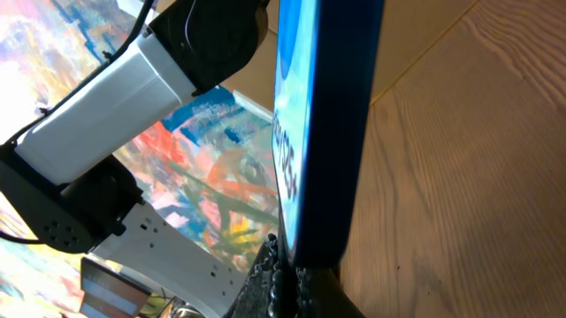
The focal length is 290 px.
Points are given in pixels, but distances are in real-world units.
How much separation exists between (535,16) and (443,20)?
0.694 ft

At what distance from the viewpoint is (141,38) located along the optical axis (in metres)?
0.197

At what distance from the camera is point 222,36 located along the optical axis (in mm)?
191

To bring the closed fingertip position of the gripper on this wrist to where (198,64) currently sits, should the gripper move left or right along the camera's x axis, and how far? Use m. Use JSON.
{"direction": "left", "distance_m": 0.057}

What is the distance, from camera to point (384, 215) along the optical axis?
0.486 meters

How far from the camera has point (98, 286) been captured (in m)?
1.545

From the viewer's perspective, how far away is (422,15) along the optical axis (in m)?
0.615

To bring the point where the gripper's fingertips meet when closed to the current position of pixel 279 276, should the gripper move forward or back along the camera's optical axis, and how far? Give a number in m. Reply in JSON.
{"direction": "back", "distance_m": 0.020}

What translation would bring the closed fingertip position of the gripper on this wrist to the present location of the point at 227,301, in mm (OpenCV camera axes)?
(-67, 150, 271)

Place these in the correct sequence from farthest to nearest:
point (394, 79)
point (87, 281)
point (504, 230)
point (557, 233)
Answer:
point (87, 281) → point (394, 79) → point (504, 230) → point (557, 233)

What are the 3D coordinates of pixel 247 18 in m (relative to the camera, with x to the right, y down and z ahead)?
(-0.022, -0.091, 0.187)

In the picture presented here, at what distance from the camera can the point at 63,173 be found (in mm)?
260

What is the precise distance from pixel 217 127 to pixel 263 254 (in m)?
0.872

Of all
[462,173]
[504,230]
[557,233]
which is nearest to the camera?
[557,233]

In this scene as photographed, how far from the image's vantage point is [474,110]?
1.406 feet

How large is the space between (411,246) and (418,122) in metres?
0.247

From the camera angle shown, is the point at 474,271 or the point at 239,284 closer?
the point at 474,271

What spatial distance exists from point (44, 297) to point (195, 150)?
2.143 metres

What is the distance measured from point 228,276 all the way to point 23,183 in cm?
24.6

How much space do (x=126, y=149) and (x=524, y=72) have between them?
1.113m

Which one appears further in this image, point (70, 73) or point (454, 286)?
point (70, 73)

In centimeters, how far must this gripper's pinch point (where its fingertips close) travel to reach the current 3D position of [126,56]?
18.9

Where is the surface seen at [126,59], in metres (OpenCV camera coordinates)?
(-0.111, -0.071, 0.205)

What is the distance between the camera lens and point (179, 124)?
0.938m

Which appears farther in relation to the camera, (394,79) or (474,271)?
(394,79)

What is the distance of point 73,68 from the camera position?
862mm

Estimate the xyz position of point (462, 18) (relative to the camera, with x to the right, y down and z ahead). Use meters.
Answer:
(0.381, -0.291, 0.592)
